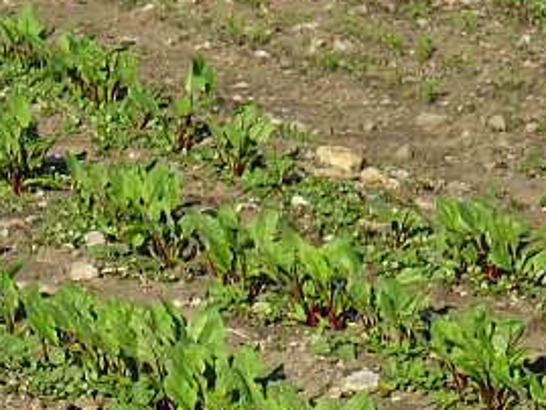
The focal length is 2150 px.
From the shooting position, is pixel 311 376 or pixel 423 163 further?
pixel 423 163

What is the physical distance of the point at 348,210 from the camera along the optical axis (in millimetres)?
9309

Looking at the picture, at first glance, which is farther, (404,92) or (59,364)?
(404,92)

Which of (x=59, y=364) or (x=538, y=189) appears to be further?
(x=538, y=189)

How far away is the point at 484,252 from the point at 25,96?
3.25 meters

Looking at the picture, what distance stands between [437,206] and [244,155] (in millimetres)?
1342

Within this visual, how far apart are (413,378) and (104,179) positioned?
2116 mm

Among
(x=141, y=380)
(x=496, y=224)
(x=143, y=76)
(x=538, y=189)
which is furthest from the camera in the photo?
(x=143, y=76)

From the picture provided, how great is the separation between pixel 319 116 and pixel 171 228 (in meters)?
2.49

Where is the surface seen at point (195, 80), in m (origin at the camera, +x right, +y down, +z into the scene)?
(-0.38, -0.61, 10.58)

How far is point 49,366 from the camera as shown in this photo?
733cm

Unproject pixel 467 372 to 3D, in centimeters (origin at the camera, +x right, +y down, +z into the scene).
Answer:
(64, 55, 712)

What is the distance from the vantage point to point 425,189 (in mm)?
9755

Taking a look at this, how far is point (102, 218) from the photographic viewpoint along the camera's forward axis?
9.07 m

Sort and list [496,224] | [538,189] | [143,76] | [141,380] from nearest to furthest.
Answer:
[141,380] < [496,224] < [538,189] < [143,76]

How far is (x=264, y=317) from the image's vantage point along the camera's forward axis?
8.00 metres

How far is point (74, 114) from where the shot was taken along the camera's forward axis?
10.7m

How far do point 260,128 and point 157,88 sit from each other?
1653mm

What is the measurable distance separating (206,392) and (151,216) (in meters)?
2.07

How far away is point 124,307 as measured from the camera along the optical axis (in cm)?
716

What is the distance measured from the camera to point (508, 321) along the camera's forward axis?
7363 mm

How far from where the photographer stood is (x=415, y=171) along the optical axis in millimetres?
10028

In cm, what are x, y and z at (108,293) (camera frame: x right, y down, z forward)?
(-64, 34, 835)
